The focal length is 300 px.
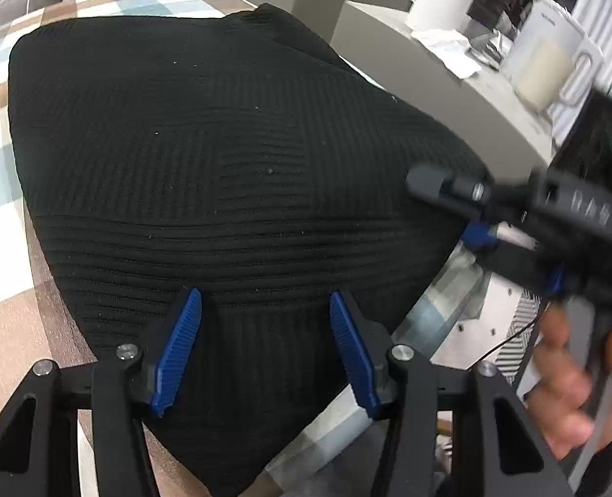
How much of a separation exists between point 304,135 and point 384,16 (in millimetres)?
359

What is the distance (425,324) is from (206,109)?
18.6cm

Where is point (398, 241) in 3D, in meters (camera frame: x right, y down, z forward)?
(0.047, -0.003, 0.149)

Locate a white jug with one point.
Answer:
(551, 57)

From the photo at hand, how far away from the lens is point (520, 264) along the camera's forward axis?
0.154m

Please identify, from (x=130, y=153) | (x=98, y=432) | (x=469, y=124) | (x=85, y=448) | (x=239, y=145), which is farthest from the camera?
(x=469, y=124)

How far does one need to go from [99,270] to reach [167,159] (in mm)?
65

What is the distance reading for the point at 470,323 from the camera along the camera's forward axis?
770 millimetres

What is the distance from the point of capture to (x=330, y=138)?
6.79 inches

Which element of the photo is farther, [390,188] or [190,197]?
[390,188]

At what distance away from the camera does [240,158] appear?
14.6cm

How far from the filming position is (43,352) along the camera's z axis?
9.8 centimetres

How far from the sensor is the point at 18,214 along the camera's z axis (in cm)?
12.1

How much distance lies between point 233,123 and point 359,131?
0.081 m

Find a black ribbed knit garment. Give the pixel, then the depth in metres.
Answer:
[224, 165], 0.141 metres

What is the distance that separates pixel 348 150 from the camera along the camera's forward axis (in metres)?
0.171

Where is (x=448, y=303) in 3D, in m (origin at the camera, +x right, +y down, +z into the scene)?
(0.095, 0.038, 0.183)

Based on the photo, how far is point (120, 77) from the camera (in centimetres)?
15.8

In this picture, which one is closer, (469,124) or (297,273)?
(297,273)
